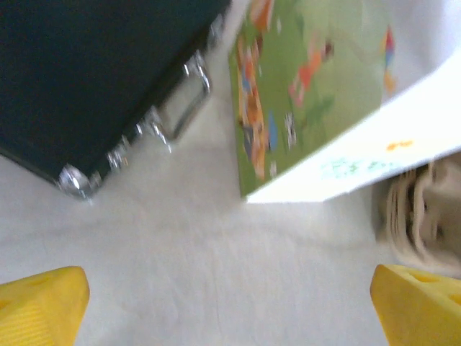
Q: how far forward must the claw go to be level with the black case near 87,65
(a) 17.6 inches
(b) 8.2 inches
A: b
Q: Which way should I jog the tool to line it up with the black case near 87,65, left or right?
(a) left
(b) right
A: a
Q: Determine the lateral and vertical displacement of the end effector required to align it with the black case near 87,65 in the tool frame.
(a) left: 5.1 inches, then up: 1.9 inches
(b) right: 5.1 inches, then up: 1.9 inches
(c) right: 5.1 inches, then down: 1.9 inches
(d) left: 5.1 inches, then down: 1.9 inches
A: a
